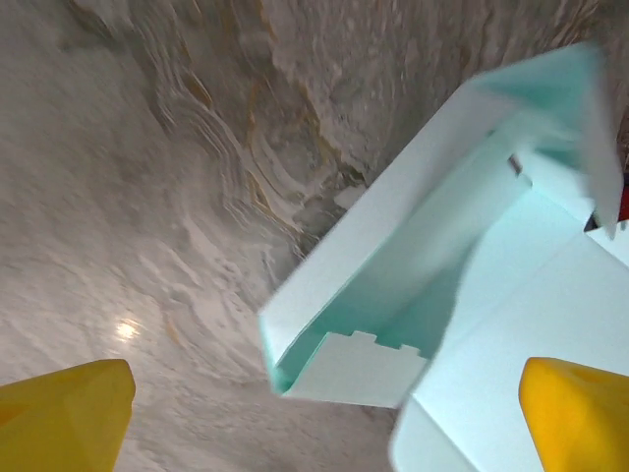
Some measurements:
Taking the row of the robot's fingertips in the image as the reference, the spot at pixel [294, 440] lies below it.
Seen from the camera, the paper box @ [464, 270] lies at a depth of 9.5 inches.
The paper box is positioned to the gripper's right.
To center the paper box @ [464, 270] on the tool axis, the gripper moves 3.4 inches right and 2.0 inches down.
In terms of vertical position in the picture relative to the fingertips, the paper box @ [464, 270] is further up.
